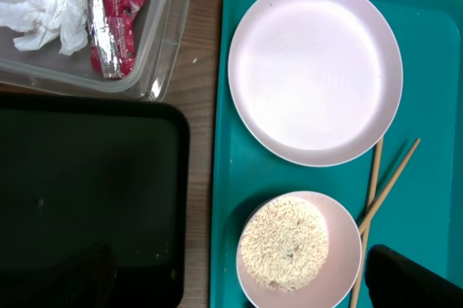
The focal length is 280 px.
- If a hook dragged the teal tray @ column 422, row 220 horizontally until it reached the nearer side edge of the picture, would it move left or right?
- right
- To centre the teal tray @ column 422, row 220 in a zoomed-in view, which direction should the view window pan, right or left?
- right
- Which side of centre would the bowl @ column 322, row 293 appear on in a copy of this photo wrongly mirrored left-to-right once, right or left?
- left
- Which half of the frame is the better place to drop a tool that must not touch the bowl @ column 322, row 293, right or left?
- left
